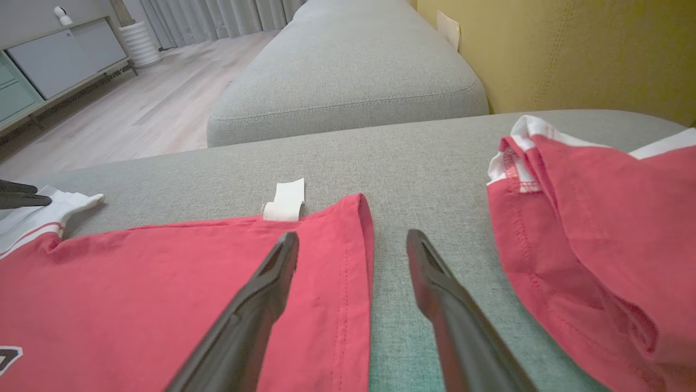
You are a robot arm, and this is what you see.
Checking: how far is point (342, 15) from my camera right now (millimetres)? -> The camera is 924 millimetres from point (342, 15).
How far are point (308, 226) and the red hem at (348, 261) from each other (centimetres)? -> My estimate is 4.4 centimetres.
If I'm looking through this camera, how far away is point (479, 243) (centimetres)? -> It's roughly 16.9 centimetres from the lens.
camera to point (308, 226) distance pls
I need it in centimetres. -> Its depth is about 18.9 centimetres.
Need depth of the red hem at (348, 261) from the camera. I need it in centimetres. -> It's about 16.2 centimetres away.
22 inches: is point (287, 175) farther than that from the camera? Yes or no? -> no
